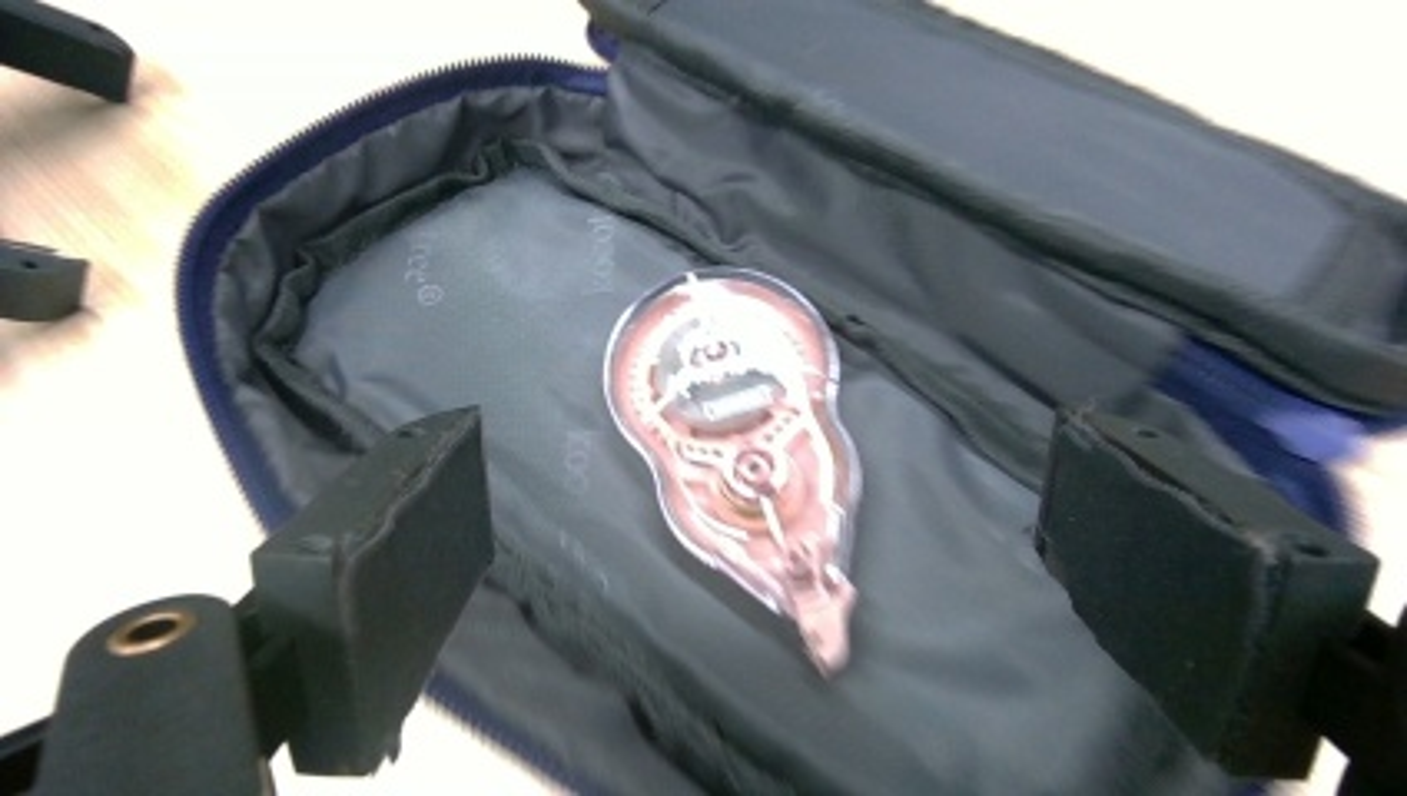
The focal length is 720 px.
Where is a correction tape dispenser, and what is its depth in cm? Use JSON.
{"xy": [741, 452], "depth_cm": 16.6}
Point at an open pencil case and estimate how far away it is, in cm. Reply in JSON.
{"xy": [413, 313], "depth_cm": 18.3}
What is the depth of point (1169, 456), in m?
0.08
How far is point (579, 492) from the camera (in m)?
0.16
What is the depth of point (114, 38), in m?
0.24
